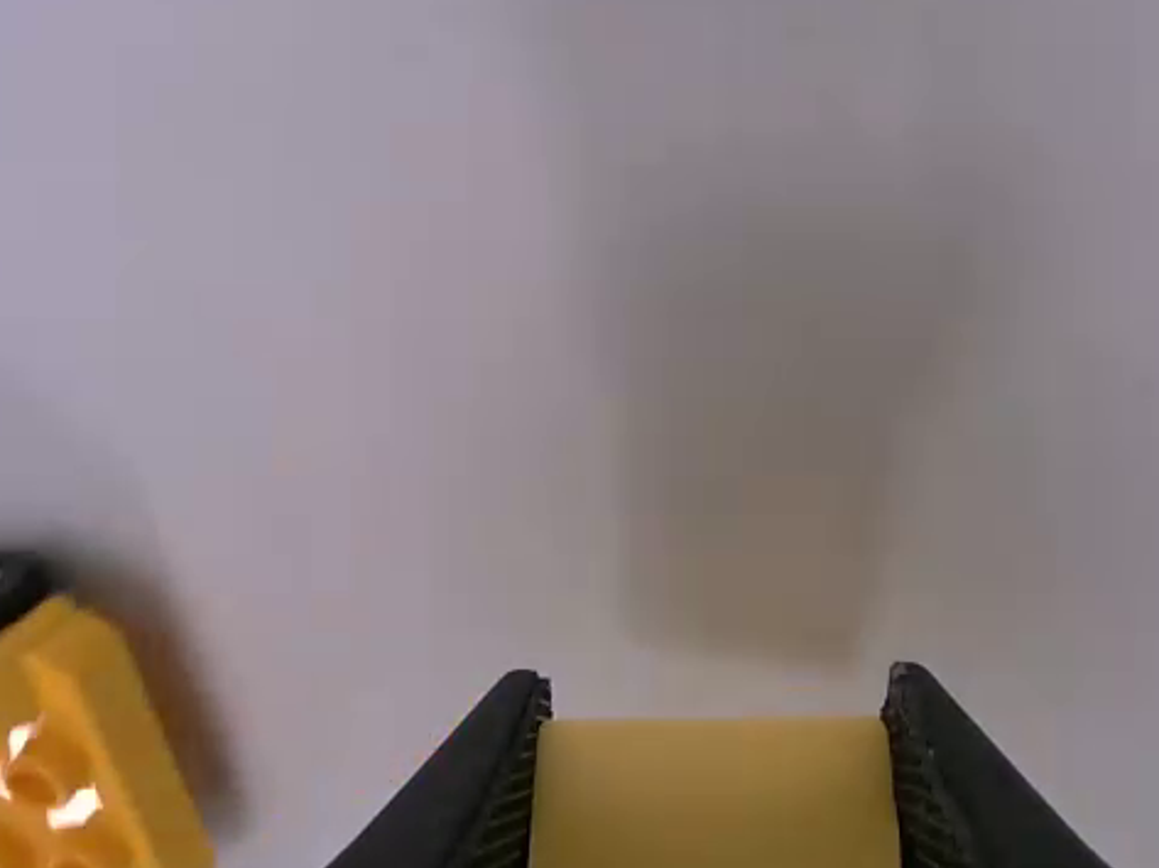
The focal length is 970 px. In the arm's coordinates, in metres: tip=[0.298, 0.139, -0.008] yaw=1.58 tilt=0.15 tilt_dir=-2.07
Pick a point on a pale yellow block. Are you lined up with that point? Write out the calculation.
Pale yellow block: at (743, 834)
Going straight down, the gripper lands at: (713, 721)
Error right in the picture: about 0.005 m
Error up in the picture: about 0.001 m
Picture right, in the arm's axes = (cos(yaw), sin(yaw)) = (cos(1.58), sin(1.58)) = (-0.009, 1.000)
Picture up, in the arm's axes = (-sin(yaw), cos(yaw)) = (-1.000, -0.009)
Move = error right * picture right + error up * picture up = 0.005 * (-0.009, 1.000) + 0.001 * (-1.000, -0.009) = (-0.001, 0.005) m
New position = tip + move = (0.298, 0.139) + (-0.001, 0.005) = (0.297, 0.144) m
Distance to move = sqrt((-0.001)^2 + 0.005^2) = 0.005 m
Lined up (within 0.02 m)? 0.005 < 0.02, so yes
